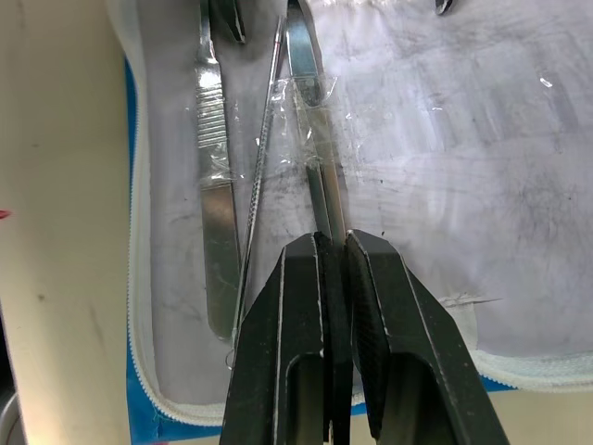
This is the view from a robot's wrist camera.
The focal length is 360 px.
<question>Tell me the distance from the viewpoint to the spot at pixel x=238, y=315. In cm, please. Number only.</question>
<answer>10.6</answer>
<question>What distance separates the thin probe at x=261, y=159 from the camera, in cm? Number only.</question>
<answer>11.3</answer>
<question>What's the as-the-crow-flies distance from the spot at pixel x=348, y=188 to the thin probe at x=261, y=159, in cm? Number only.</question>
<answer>2.8</answer>
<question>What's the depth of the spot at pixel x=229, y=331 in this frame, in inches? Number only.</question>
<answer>4.1</answer>
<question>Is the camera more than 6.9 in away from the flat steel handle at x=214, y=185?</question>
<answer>no</answer>
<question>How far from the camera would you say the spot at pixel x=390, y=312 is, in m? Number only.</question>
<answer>0.064</answer>
